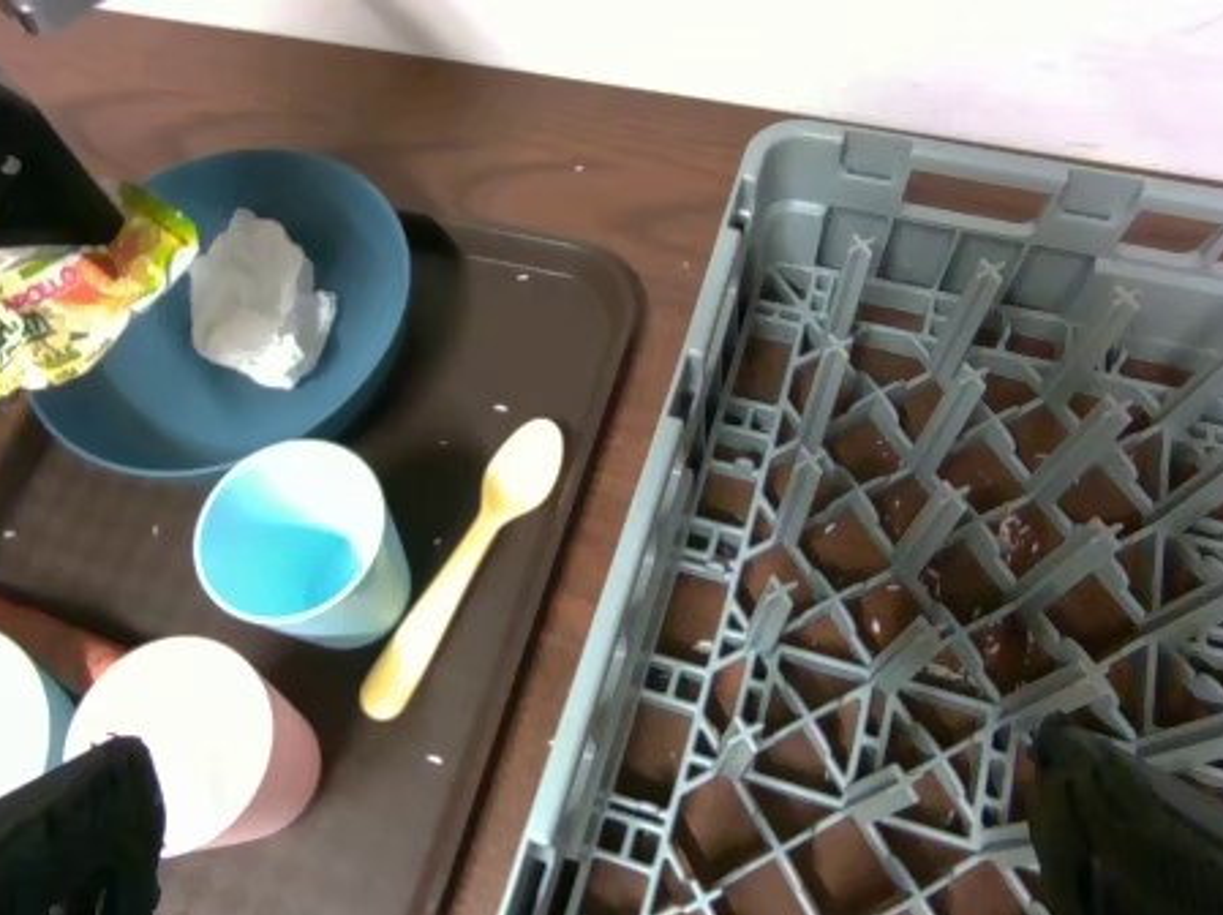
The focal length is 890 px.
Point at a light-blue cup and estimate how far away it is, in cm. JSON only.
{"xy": [298, 548], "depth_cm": 38.9}
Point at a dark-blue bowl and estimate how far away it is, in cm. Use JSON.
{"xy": [164, 418], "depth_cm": 46.8}
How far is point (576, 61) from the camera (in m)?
0.551
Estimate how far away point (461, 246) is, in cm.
50.4
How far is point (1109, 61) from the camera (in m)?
0.448
